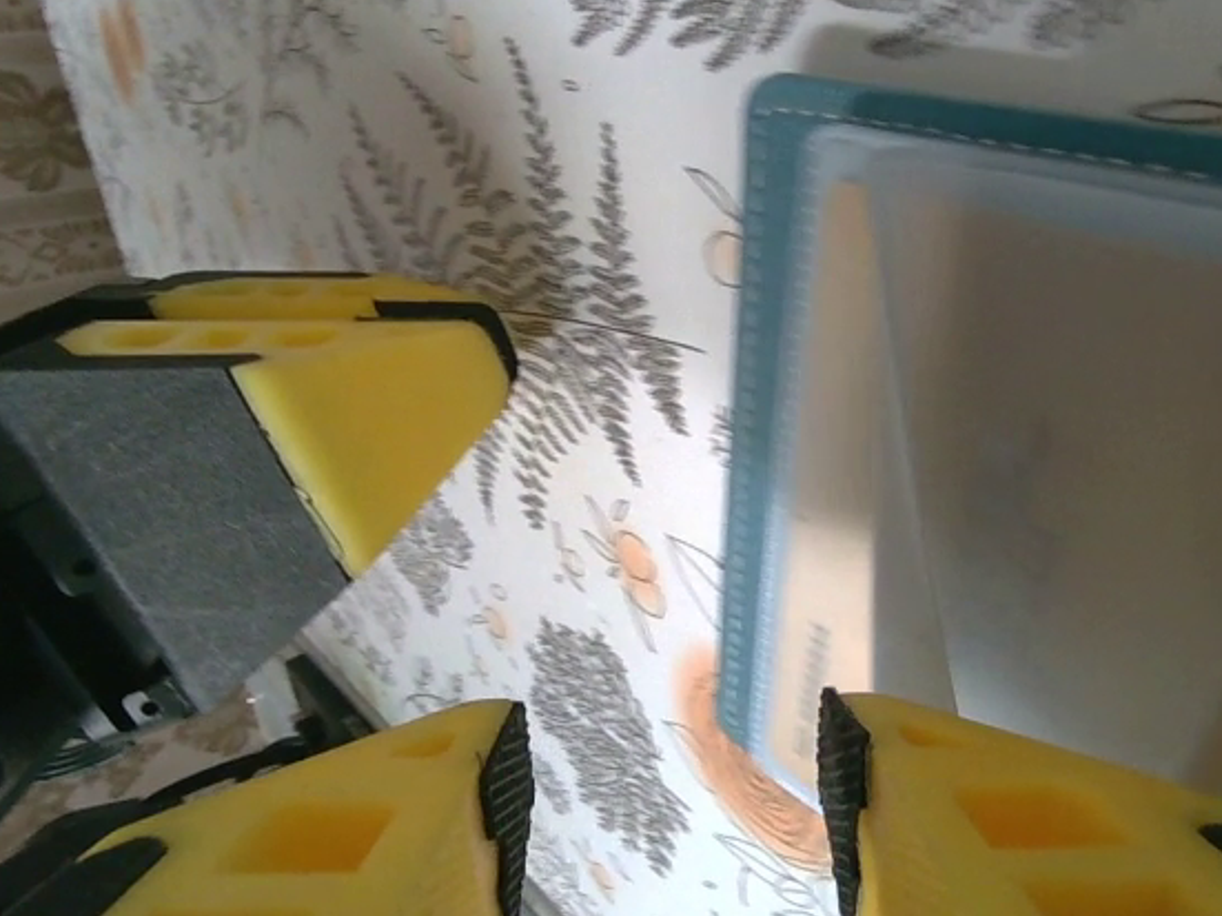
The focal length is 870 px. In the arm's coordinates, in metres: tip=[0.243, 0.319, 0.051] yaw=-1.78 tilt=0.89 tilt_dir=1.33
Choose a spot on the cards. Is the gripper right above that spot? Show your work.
Cards: at (1103, 451)
Where the gripper would land: (875, 609)
Gap right in the image ≈ 0.024 m
Gap up in the image ≈ 0.033 m
Image right, in the arm's axes = (cos(yaw), sin(yaw)) = (cos(-1.78), sin(-1.78)) = (-0.208, -0.978)
Image up, in the arm's axes = (-sin(yaw), cos(yaw)) = (0.978, -0.208)
Move = gap right * image right + gap up * image up = 0.024 * (-0.208, -0.978) + 0.033 * (0.978, -0.208) = (0.027, -0.030) m
Goal = tip + move = (0.243, 0.319) + (0.027, -0.030) = (0.270, 0.289) m
Distance to move = sqrt(0.027^2 + (-0.030)^2) = 0.040 m
Lined up (within 0.02 m)? 0.040 >= 0.02, so no
